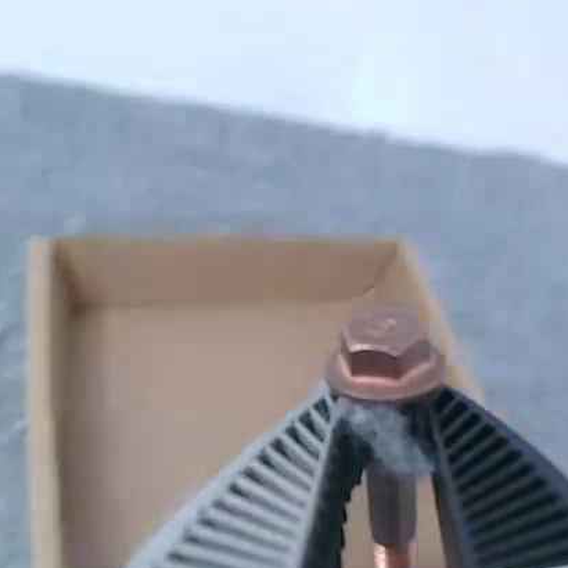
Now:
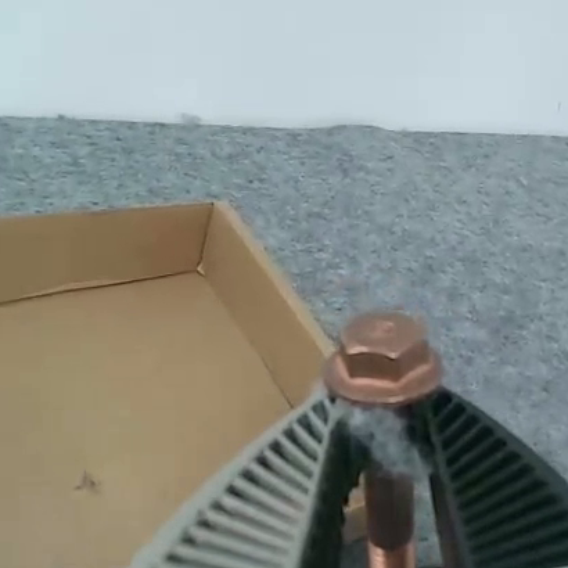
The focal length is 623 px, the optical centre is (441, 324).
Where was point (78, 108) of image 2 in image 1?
[280, 115]
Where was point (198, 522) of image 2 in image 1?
on the gripper
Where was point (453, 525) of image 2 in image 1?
on the gripper
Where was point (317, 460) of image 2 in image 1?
on the gripper
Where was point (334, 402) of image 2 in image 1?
on the gripper
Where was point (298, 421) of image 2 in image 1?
on the gripper
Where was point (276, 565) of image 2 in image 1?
on the gripper
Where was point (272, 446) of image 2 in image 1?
on the gripper
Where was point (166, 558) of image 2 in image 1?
on the gripper
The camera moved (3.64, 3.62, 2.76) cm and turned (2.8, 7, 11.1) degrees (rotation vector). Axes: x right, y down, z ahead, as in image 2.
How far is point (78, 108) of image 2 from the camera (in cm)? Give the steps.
Same point in image 1: (280, 115)
Lens distortion: small
Without the rotation = (280, 115) rotated by (-2.8, -7, -11.1) degrees = (163, 183)
Disparity in x = 163 − 78 = 85 px
Pixels from centre = 163 − 441 = -278 px
Depth = (focal length × move right − pixels from centre × move ahead) / disparity = (623 × 3.64 − (-278) × 2.76) / 85 = (2267.72 − (-767.28)) / 85 = 3035 / 85 = 35.7 cm
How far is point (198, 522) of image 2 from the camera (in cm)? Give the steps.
Same point in image 1: it moves with the camera, so can't triangulate
Depth by eye ≈ 8.8 cm
